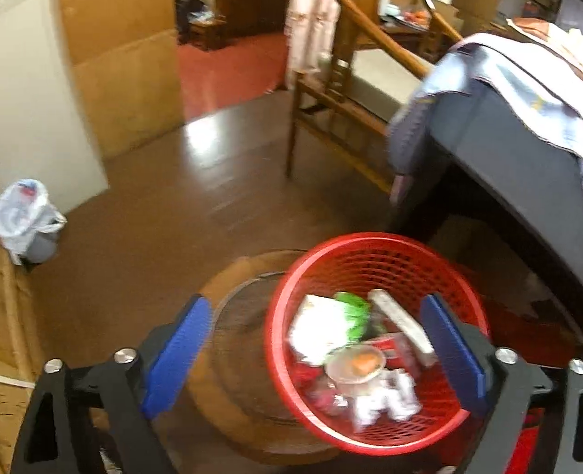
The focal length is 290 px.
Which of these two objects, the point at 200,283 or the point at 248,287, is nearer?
the point at 248,287

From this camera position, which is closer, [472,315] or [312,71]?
[472,315]

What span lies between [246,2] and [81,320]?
10.327ft

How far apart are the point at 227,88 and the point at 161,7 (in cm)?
87.7

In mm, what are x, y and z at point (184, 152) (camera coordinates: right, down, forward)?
(-487, -370, 1182)

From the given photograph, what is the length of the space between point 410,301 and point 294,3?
5.531 ft

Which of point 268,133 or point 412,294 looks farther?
point 268,133

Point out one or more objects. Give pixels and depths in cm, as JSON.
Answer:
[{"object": "cup", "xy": [355, 365], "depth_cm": 24.6}, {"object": "red basket", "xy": [376, 340], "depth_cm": 26.6}, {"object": "bed", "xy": [546, 149], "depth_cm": 15.0}, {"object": "round wooden stool", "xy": [242, 367], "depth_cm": 35.2}]

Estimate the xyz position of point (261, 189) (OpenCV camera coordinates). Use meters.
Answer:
(-0.115, -0.181, 1.076)

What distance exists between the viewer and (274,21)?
261.8cm

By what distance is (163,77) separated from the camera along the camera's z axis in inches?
45.25

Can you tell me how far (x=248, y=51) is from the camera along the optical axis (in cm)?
218.0

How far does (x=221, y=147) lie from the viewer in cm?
121.5

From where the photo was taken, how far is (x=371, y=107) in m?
0.655

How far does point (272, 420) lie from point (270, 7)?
3.512m

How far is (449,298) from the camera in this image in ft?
0.856

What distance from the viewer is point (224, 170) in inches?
44.41

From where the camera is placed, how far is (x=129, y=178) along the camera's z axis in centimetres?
106.1
